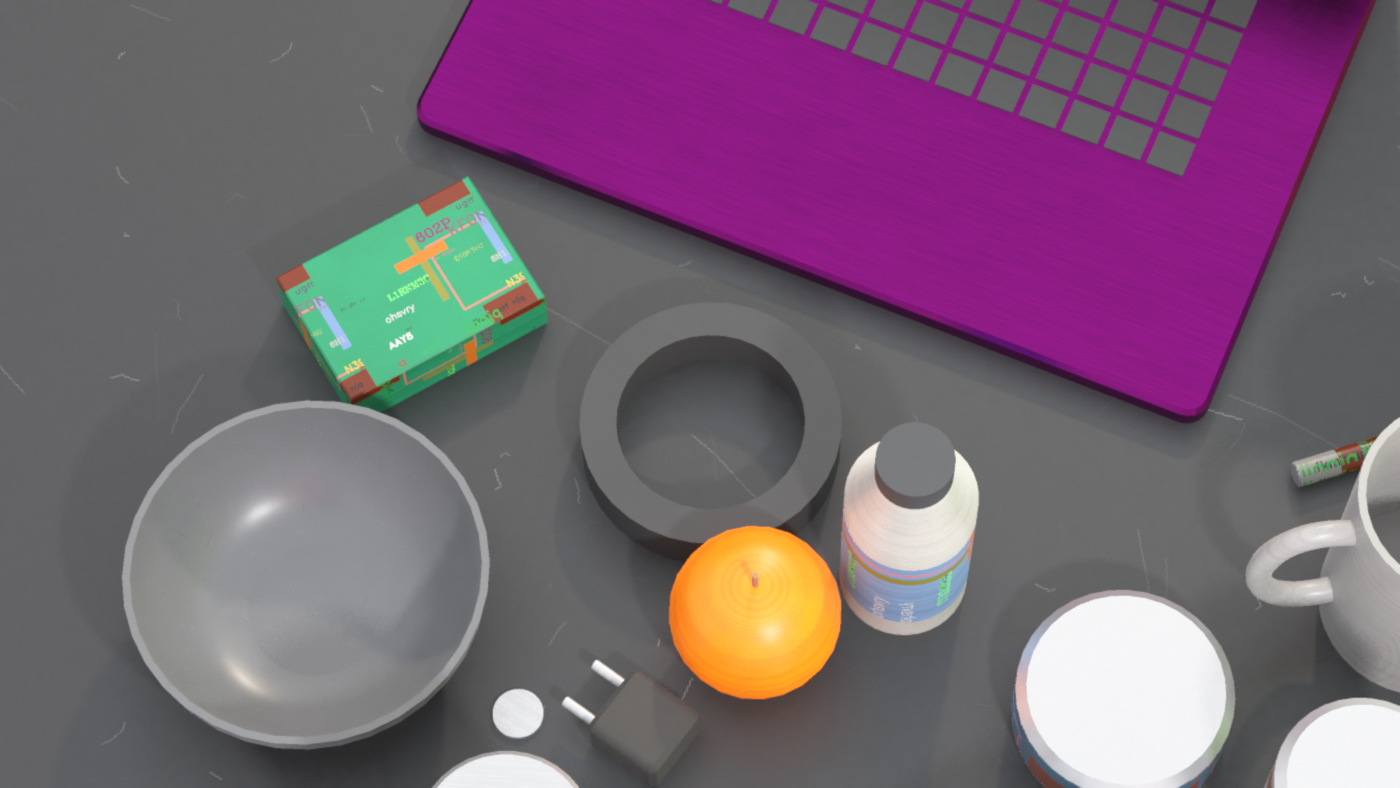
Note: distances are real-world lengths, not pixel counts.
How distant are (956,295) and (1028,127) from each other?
0.275ft

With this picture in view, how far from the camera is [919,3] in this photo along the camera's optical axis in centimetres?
160.5

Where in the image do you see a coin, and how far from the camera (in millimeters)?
[518,713], 1491 millimeters

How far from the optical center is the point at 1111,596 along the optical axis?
1473 millimetres

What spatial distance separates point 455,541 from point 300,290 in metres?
0.127

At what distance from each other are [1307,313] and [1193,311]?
50mm

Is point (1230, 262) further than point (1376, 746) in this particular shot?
Yes

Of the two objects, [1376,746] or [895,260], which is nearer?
[1376,746]

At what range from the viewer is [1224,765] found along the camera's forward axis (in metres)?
1.482

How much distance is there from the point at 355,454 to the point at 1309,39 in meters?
0.441

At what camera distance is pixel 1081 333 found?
60.76 inches

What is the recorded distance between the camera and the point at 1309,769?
135.3 centimetres

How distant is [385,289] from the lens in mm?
1538

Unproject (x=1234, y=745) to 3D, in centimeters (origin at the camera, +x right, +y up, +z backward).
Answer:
(21.0, -13.8, -148.5)

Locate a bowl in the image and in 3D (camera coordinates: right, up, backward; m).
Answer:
(306, 574), at (-0.158, -0.072, -1.513)

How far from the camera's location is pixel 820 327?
1.559 metres

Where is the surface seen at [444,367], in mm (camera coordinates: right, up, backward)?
(-104, 11, -1542)

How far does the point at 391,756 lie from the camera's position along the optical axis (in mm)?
1487

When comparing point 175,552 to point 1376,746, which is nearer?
point 1376,746
